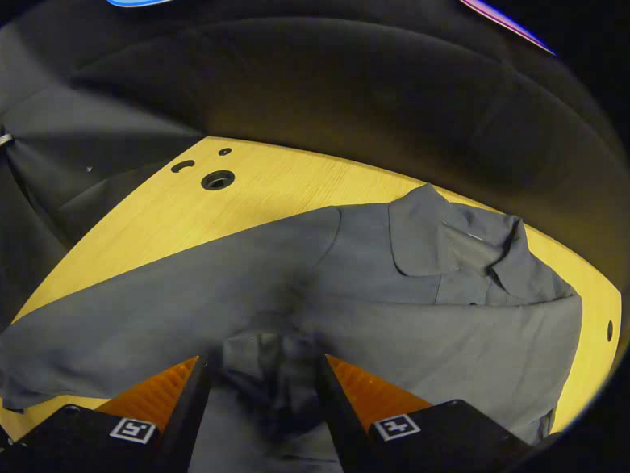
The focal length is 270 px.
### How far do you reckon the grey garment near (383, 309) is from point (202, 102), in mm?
436 mm or so.

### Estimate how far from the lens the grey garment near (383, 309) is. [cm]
It's about 23.7 cm away.

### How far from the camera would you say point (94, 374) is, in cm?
16.0 cm, roughly.

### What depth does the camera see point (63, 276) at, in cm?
Its depth is about 27.8 cm.

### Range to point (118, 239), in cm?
32.0 cm from the camera.

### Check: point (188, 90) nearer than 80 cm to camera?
yes

